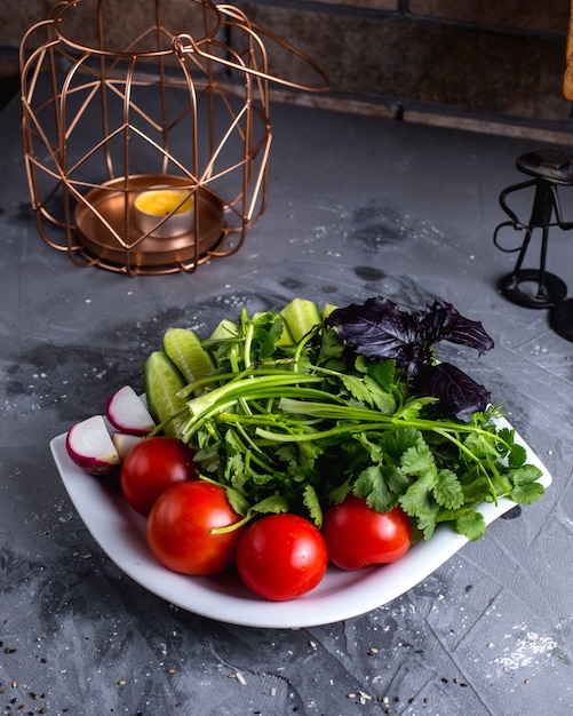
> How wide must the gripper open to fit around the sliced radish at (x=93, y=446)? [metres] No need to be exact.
~0.04 m
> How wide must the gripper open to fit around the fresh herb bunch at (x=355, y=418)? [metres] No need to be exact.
~0.14 m
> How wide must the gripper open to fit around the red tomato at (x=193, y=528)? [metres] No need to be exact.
~0.06 m
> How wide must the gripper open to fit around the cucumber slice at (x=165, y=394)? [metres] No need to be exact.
~0.03 m
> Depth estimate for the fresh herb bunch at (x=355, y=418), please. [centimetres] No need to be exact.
~88 cm
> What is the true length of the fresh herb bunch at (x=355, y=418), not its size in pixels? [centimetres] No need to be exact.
~22 cm
